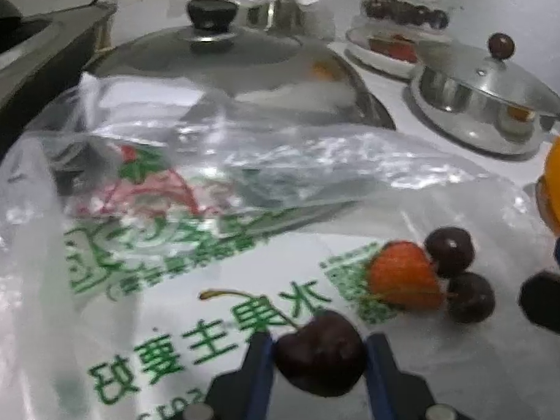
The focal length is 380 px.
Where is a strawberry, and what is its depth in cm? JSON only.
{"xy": [402, 279], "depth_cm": 17.5}
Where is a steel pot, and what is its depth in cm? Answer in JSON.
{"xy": [480, 100], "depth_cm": 28.3}
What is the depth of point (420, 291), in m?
0.176
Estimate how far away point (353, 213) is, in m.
0.238
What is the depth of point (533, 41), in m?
0.543
